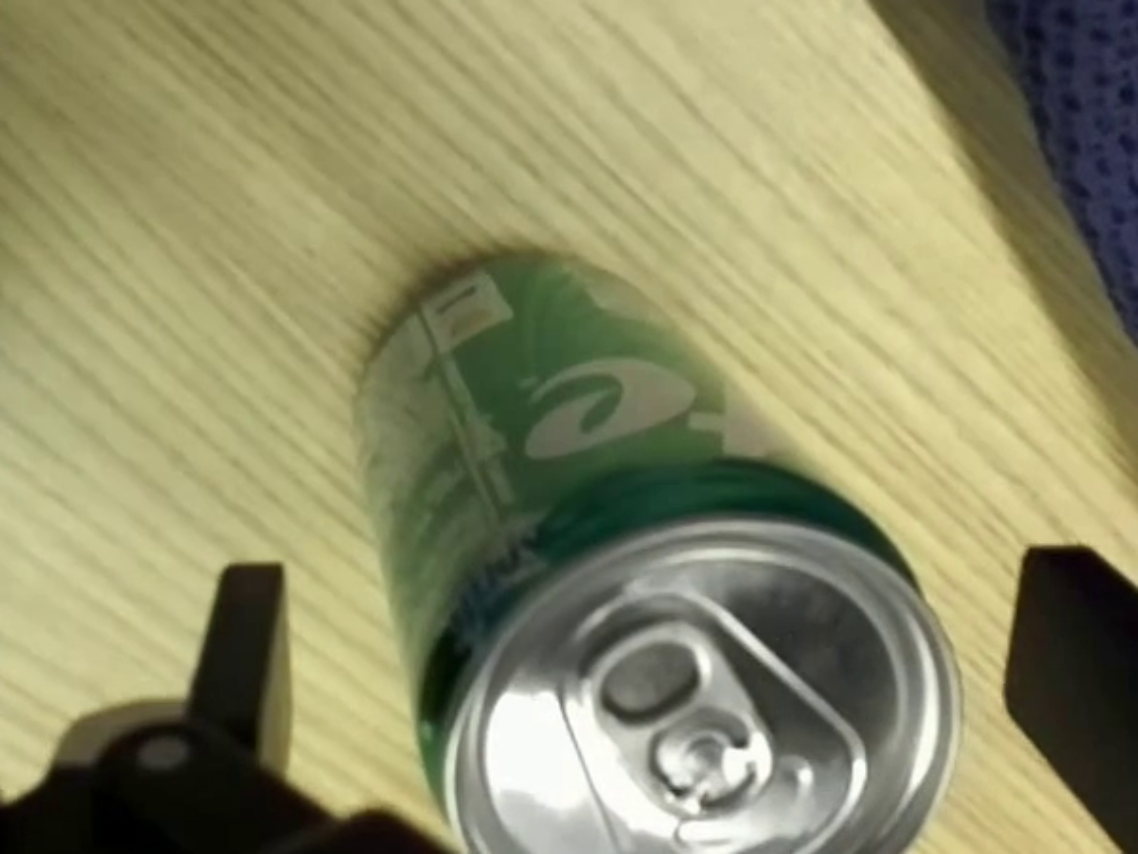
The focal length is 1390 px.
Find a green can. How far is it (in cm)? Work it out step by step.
Position in the image: (678, 658)
Endpoints: (442, 797), (780, 453)
Apparent span = √((780 - 442)² + (797 - 453)²) = 482 px
Real span ≈ 4.9 cm
Distance = focal length · real span / apparent span = 1390 · 4.9 / 482 = 14.1 cm
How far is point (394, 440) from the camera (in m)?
0.193
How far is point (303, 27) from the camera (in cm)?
20.9
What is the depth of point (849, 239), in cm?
23.4
